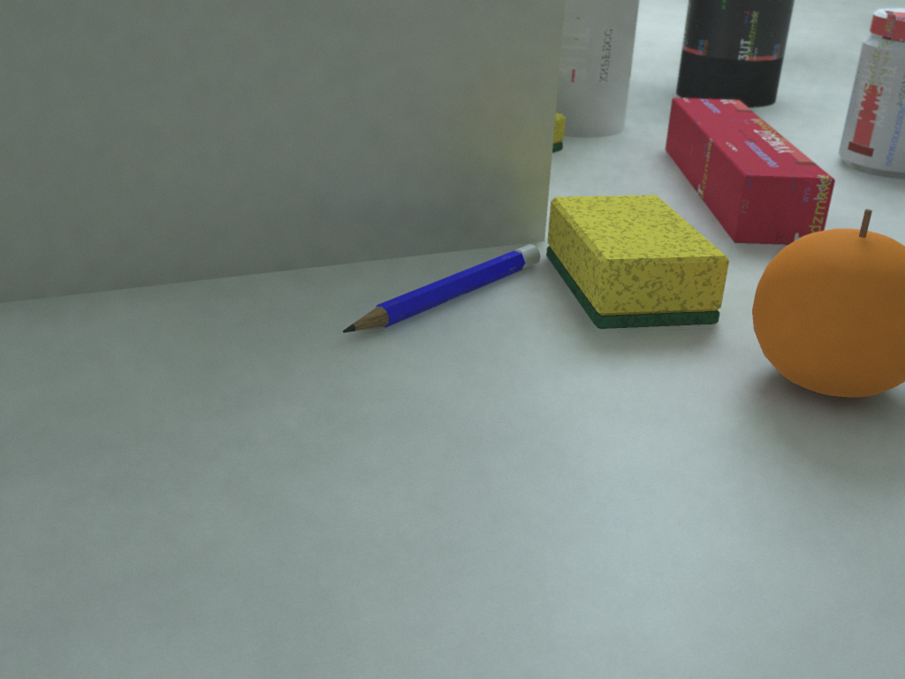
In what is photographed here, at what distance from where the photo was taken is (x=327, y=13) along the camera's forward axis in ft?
1.388

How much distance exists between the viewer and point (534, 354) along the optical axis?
0.397 meters

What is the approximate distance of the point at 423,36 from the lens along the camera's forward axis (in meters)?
0.444

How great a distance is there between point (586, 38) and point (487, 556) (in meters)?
0.501

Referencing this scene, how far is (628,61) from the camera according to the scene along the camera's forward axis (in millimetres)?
713

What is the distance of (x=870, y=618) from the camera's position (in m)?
0.263

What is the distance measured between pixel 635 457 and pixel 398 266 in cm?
18.9

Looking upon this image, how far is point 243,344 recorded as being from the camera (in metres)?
0.396

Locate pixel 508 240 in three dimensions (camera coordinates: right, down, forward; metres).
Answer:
(0.030, -0.053, 0.509)

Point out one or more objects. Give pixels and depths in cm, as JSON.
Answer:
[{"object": "pencil", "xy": [446, 289], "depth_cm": 43.5}]

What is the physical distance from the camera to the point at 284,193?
1.479 ft

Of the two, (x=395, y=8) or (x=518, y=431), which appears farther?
(x=395, y=8)

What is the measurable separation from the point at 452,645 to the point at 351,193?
267 mm

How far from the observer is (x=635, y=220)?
0.455m

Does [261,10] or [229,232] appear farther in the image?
[229,232]

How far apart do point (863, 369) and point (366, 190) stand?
0.239 metres

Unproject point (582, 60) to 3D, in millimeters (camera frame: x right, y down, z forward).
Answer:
(94, -201, 695)

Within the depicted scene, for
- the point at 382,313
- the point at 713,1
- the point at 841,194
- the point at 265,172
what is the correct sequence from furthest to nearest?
the point at 713,1 > the point at 841,194 > the point at 265,172 > the point at 382,313
